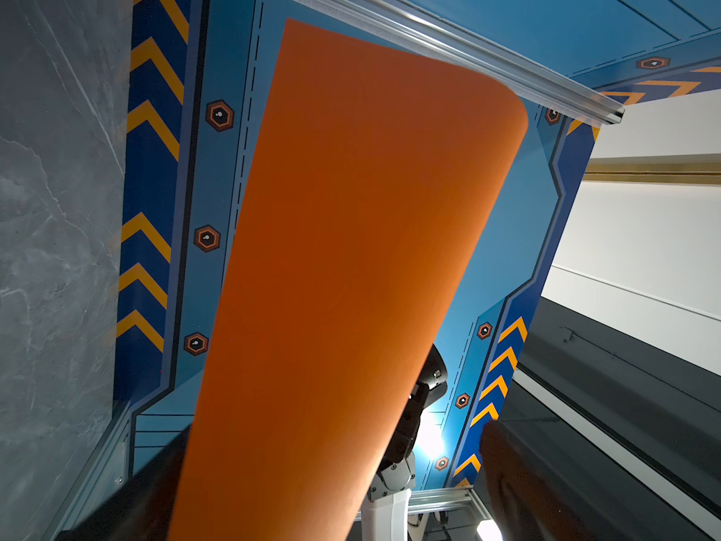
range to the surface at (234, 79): 48.5 centimetres.
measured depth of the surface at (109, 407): 46.6 centimetres.
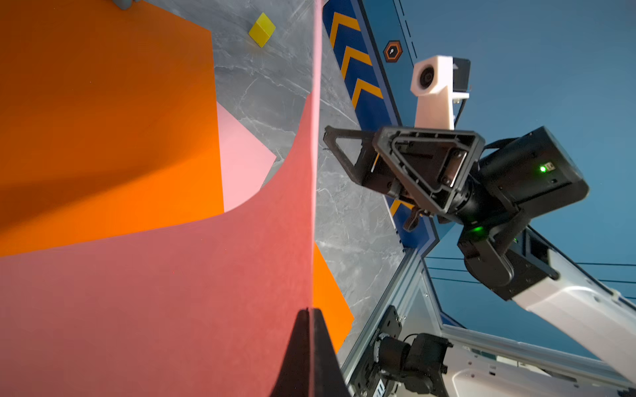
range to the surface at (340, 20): 58.4 centimetres.
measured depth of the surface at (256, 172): 35.7 centimetres.
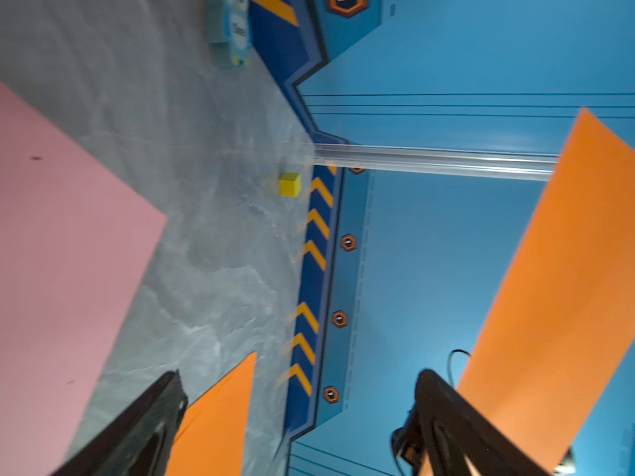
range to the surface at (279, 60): 36.3 centimetres.
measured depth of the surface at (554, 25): 27.2 centimetres.
